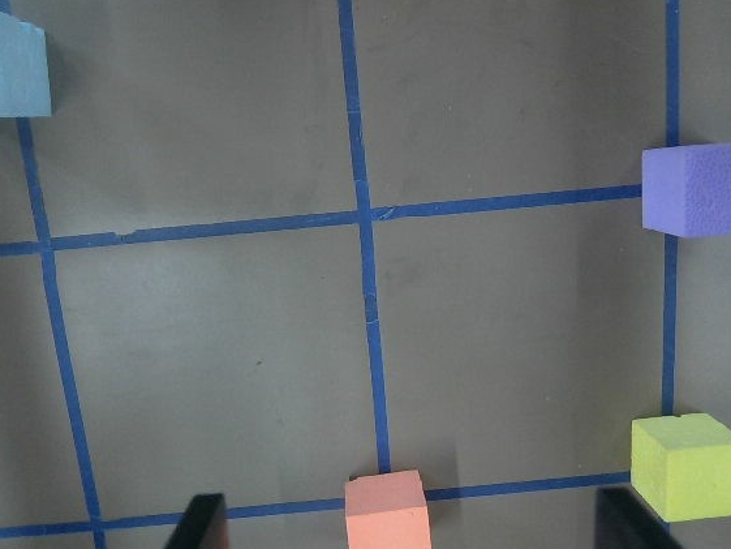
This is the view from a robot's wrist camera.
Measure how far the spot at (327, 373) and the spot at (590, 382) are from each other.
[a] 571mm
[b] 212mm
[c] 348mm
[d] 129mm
[b]
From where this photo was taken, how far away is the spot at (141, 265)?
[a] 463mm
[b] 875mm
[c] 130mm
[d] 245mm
[a]
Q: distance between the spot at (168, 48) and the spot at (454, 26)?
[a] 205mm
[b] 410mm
[a]
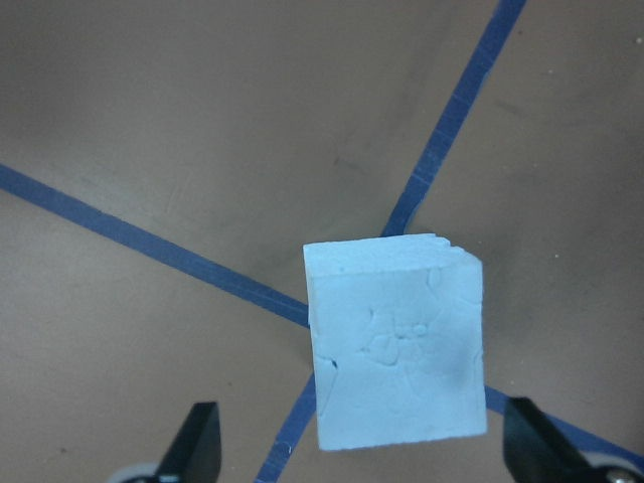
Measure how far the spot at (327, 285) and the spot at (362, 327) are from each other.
18mm
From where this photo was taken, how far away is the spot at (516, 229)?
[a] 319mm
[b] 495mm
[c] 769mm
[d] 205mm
[d]
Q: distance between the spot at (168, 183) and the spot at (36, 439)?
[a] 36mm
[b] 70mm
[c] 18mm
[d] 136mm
[d]
